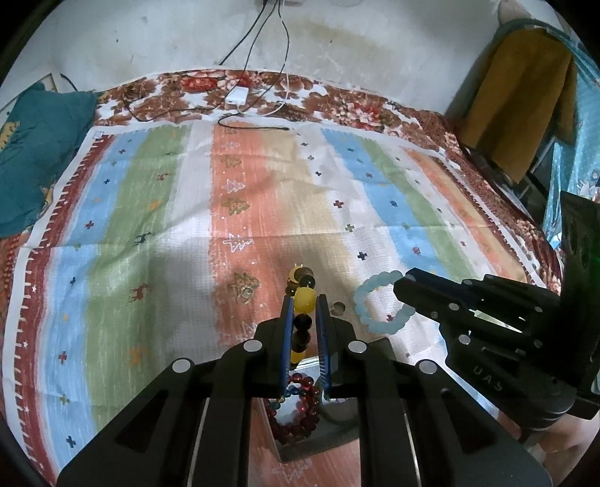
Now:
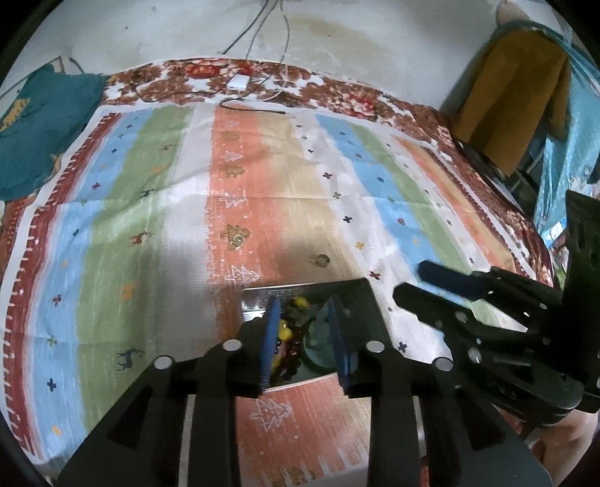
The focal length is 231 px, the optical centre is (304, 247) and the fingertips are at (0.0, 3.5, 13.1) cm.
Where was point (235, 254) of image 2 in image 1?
[245, 308]
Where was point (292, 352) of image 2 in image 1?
[311, 411]
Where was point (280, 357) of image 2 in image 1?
[298, 412]
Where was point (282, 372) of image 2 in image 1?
[302, 429]
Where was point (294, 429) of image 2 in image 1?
[315, 480]
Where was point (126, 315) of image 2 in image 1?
[138, 382]
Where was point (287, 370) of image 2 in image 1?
[306, 428]
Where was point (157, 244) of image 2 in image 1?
[159, 300]
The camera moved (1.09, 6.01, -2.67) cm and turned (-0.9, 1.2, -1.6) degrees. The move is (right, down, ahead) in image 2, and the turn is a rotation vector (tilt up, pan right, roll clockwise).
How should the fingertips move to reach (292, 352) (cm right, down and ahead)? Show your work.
In image 1: (311, 411)
Lens distortion: too large to triangulate
Estimated depth ≈ 22.8 cm
Right of the camera ≈ -1.3 cm
Down from the camera ≈ 11.2 cm
Offset = (right, down, depth) - fingertips = (-1.3, 11.2, 22.8) - (0.0, 3.5, 13.1) = (-1.3, 7.7, 9.7) cm
Between the fingers? no
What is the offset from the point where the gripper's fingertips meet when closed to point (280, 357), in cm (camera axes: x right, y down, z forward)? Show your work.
In image 1: (298, 412)
Lens distortion: too large to triangulate
Estimated depth ≈ 22.2 cm
Right of the camera ≈ -2.5 cm
Down from the camera ≈ 11.5 cm
Offset = (right, down, depth) - fingertips = (-2.5, 11.5, 22.2) - (0.0, 3.5, 13.1) = (-2.5, 8.0, 9.1) cm
Between the fingers? no
